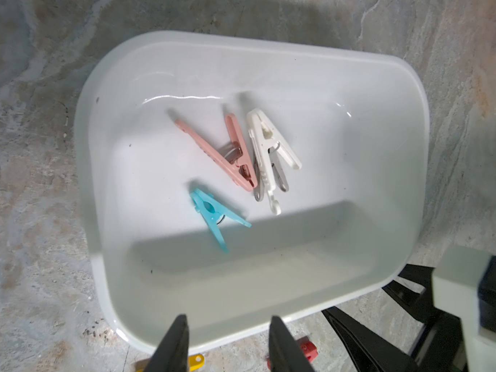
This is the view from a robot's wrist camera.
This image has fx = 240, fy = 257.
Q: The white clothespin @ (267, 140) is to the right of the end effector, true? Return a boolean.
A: true
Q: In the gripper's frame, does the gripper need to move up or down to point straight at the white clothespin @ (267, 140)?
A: up
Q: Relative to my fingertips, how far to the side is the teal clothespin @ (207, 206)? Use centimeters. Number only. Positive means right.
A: -1.7
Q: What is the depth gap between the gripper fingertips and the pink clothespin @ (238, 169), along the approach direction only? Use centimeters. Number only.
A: 12.3
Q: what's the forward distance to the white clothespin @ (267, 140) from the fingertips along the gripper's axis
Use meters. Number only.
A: 0.125
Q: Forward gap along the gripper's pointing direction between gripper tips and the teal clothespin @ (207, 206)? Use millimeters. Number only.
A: 108
